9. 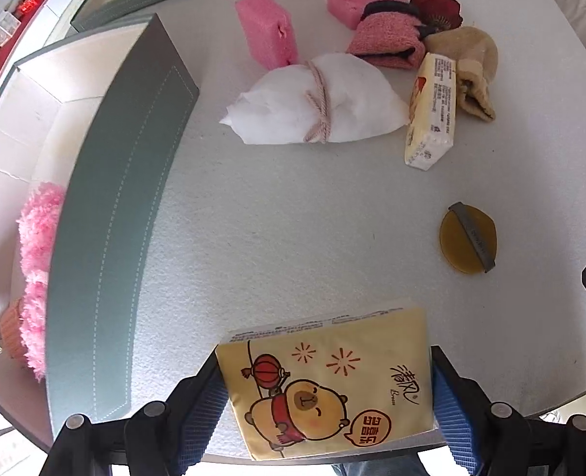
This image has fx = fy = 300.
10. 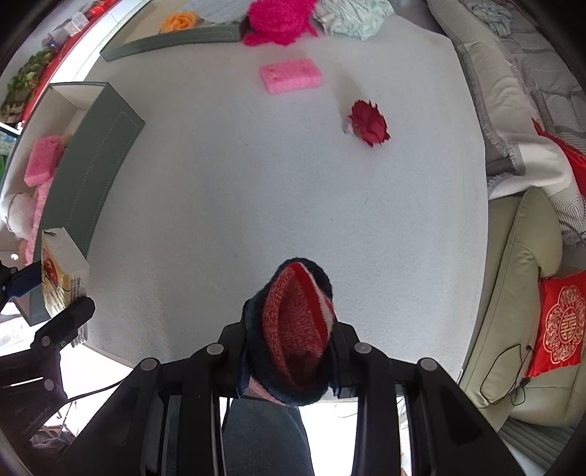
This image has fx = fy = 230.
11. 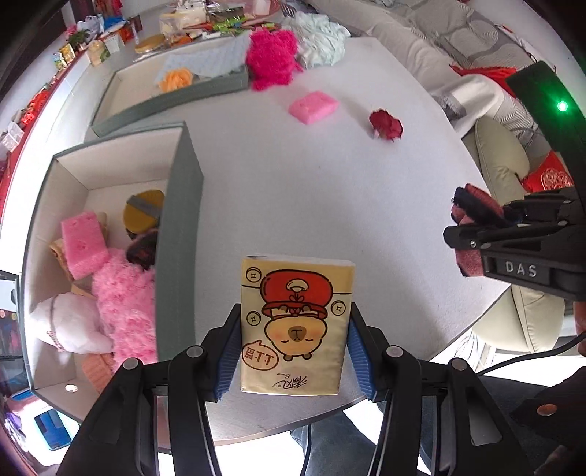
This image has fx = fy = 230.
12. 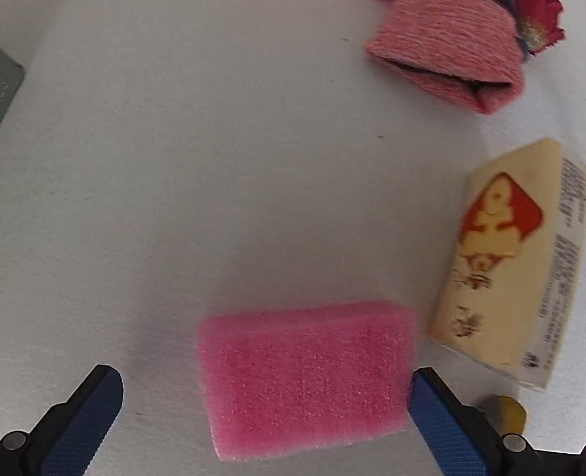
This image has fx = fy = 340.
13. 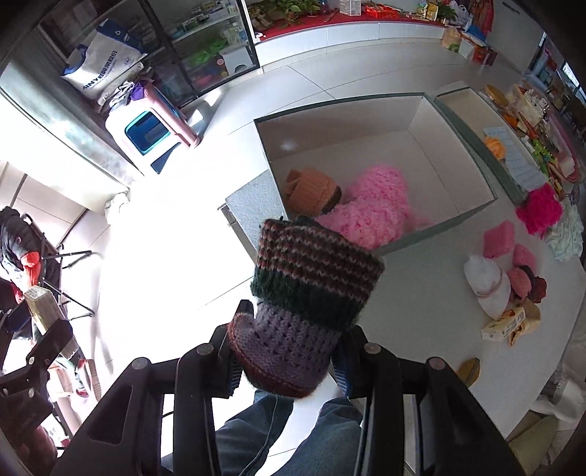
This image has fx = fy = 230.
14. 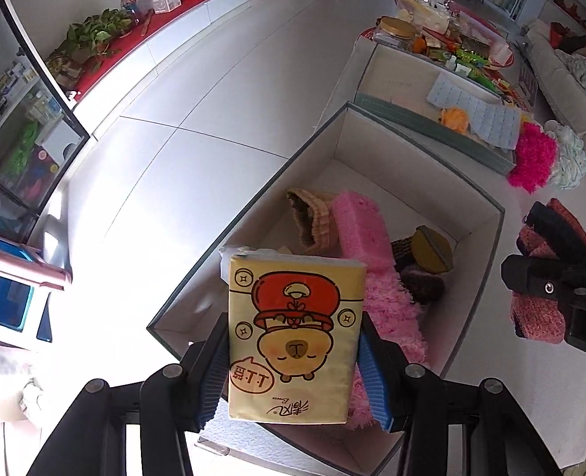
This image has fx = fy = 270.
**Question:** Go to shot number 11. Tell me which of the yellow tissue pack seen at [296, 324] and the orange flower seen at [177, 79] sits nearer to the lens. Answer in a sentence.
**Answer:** Between the yellow tissue pack seen at [296, 324] and the orange flower seen at [177, 79], the one more in the foreground is the yellow tissue pack.

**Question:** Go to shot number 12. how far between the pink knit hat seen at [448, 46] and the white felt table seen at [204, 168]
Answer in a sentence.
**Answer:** Measured point to point, the pink knit hat seen at [448, 46] and the white felt table seen at [204, 168] are 9.0 cm apart.

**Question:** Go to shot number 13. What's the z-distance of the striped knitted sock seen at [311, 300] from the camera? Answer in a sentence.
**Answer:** The distance between the lens and the striped knitted sock seen at [311, 300] is 7.7 cm.

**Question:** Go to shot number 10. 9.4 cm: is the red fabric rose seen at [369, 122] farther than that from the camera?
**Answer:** Yes

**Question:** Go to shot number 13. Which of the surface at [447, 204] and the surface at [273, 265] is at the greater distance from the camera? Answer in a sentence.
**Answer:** Of the surface at [447, 204] and the surface at [273, 265], the more remote from the camera is the surface at [447, 204].

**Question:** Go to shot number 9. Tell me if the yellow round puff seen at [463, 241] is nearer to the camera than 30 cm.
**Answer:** Yes

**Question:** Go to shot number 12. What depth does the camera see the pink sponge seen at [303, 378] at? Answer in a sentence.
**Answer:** From the look of it, the pink sponge seen at [303, 378] is 9.0 cm from the camera.

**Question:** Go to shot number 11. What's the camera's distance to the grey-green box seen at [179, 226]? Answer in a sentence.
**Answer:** The camera's distance to the grey-green box seen at [179, 226] comes out to 17.7 cm.

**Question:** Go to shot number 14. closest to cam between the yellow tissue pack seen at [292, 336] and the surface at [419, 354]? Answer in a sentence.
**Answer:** The nearer to the camera, of the yellow tissue pack seen at [292, 336] and the surface at [419, 354], is the yellow tissue pack seen at [292, 336].

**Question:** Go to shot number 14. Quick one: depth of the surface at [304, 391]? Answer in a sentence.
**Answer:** Relative to the camera, the surface at [304, 391] sits at a depth of 9.7 cm.

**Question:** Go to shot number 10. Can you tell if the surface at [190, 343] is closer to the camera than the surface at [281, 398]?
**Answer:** No

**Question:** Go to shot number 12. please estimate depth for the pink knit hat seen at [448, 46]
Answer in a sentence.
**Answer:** The pink knit hat seen at [448, 46] appears at a camera distance of 8.9 cm.

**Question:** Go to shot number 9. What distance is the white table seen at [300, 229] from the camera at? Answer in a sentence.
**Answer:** The depth of the white table seen at [300, 229] is 24.5 cm.

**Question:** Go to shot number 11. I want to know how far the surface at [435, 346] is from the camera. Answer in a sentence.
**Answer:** The surface at [435, 346] appears at a camera distance of 24.4 cm.

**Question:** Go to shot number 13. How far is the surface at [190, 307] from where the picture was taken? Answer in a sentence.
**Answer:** The estimated depth of the surface at [190, 307] from the camera is 86.7 cm.

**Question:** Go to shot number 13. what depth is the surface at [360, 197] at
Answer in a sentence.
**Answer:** The distance from the camera to the surface at [360, 197] is 24.1 cm.

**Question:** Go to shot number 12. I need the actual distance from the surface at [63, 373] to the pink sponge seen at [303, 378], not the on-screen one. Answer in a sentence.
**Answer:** The distance separating the surface at [63, 373] and the pink sponge seen at [303, 378] is roughly 8.5 cm.

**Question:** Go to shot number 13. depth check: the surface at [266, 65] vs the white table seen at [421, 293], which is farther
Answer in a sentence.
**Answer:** When the surface at [266, 65] and the white table seen at [421, 293] are compared by camera distance, the farther is the surface at [266, 65].

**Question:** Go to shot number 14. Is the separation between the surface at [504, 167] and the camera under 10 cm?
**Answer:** No

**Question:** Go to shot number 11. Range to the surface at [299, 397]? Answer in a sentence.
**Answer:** The camera's distance to the surface at [299, 397] comes out to 20.9 cm.

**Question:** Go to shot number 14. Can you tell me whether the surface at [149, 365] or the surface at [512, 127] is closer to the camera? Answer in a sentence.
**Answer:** Between the surface at [149, 365] and the surface at [512, 127], the one closer to the camera is the surface at [512, 127].

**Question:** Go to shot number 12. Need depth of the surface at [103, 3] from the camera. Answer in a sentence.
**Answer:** Seen from the camera, the surface at [103, 3] lies at a depth of 10.6 cm.

